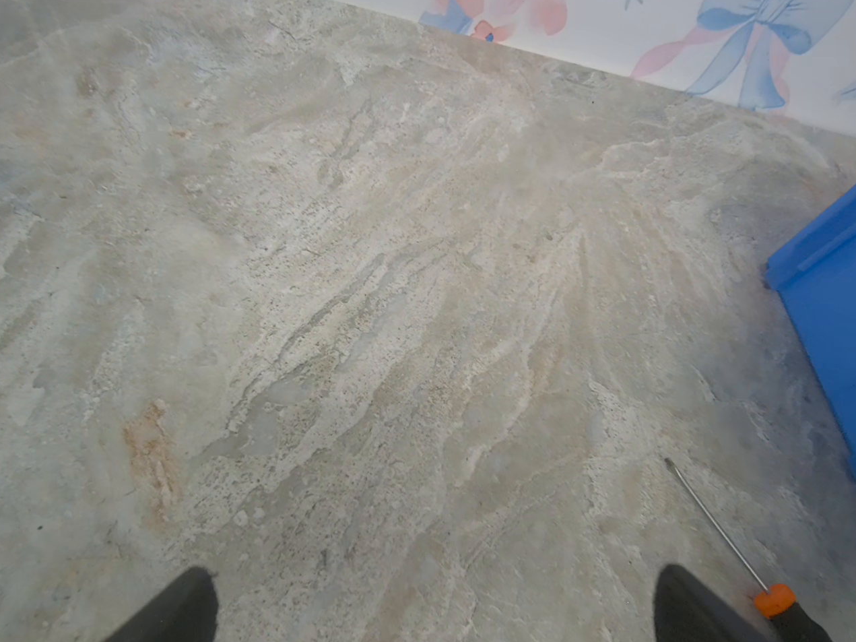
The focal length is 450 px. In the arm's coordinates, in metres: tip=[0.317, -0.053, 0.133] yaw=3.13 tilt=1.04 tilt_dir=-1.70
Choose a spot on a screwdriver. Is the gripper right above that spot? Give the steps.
Screwdriver: pixel (803, 635)
Going straight down, the gripper lands at: (376, 611)
Offset right in the image ≈ 0.205 m
Offset up in the image ≈ -0.010 m
Image right, in the arm's axes = (cos(yaw), sin(yaw)) = (cos(3.13), sin(3.13)) = (-1.000, 0.012)
Image up, in the arm's axes = (-sin(yaw), cos(yaw)) = (-0.012, -1.000)
Move = offset right × image right + offset up × image up = 0.205 × (-1.000, 0.012) + (-0.010) × (-0.012, -1.000) = (-0.205, 0.012) m
Goal = tip + move = (0.317, -0.053) + (-0.205, 0.012) = (0.112, -0.041) m
Distance to move = √((-0.205)² + 0.012²) = 0.205 m
Lined up (within 0.02 m)? 0.205 ≥ 0.02, so no
